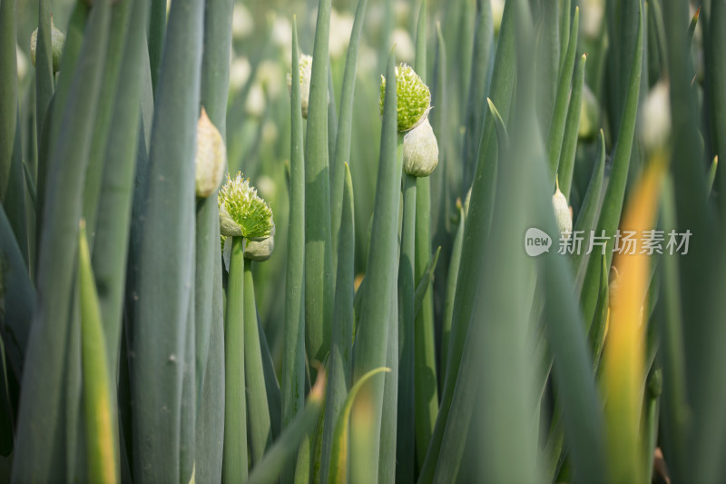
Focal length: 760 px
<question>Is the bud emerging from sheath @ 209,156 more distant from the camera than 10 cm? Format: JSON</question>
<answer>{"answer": true}</answer>
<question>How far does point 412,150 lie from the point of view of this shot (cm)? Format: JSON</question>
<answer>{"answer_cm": 38.0}</answer>
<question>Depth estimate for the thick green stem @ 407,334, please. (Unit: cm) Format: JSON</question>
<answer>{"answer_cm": 40.5}</answer>
